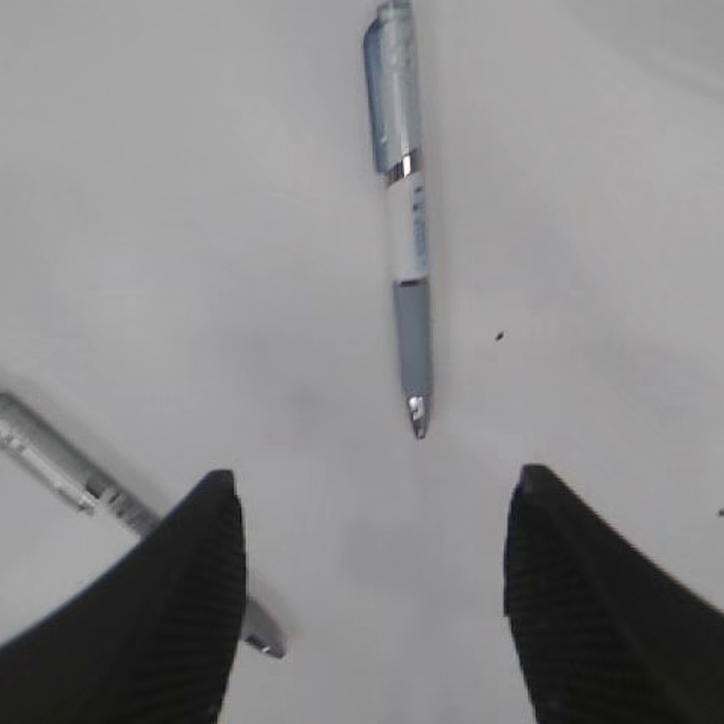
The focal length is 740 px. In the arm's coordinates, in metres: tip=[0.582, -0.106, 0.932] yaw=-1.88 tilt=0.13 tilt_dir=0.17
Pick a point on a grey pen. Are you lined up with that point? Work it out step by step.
Grey pen: at (388, 41)
Going straight down, the gripper lands at: (390, 291)
Gap right in the image ≈ -0.002 m
Gap up in the image ≈ 0.077 m
Image right, in the arm's axes = (cos(yaw), sin(yaw)) = (cos(-1.88), sin(-1.88)) = (-0.304, -0.953)
Image up, in the arm's axes = (-sin(yaw), cos(yaw)) = (0.953, -0.304)
Move = gap right * image right + gap up * image up = -0.002 * (-0.304, -0.953) + 0.077 * (0.953, -0.304) = (0.074, -0.022) m
Target = tip + move = (0.582, -0.106) + (0.074, -0.022) = (0.656, -0.128) m
Length of the move = sqrt(0.074^2 + (-0.022)^2) = 0.077 m
Lined up (within 0.02 m)? 0.077 >= 0.02, so no
